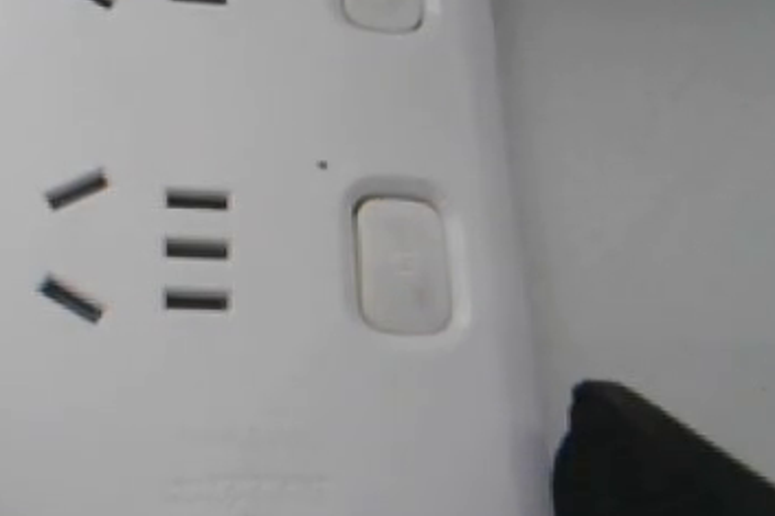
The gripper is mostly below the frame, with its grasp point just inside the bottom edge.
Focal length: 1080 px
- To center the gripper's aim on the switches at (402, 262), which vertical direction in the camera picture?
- Up
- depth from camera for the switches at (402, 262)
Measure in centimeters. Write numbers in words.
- Twelve centimetres
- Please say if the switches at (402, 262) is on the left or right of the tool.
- Right
